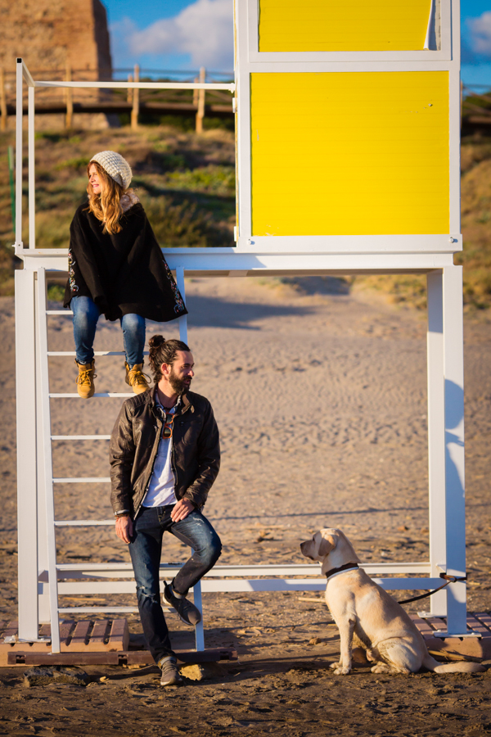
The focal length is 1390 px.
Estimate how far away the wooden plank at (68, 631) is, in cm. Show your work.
Opposite edges: (67, 620), (67, 645)
True size ≈ 18.3 cm
Size in the image = 645 − 620 = 25 px
Distance = focal length × true size / size in the image = 1390 × 18.3 / 25 = 1017.5 cm
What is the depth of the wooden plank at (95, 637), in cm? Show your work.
Opposite edges: (97, 620), (97, 651)
True size ≈ 21.4 cm
Size in the image = 651 − 620 = 31 px
Distance = focal length × true size / size in the image = 1390 × 21.4 / 31 = 959.5 cm
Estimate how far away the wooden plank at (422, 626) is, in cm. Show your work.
Opposite edges: (414, 614), (430, 635)
True size ≈ 19.5 cm
Size in the image = √((430 − 414)² + (635 − 614)²) = 26 px
Distance = focal length × true size / size in the image = 1390 × 19.5 / 26 = 1042.5 cm
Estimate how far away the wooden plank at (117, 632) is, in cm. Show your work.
Opposite edges: (121, 618), (118, 651)
True size ≈ 22.6 cm
Size in the image = √((121 − 118)² + (651 − 618)²) = 33 px
Distance = focal length × true size / size in the image = 1390 × 22.6 / 33 = 951.9 cm
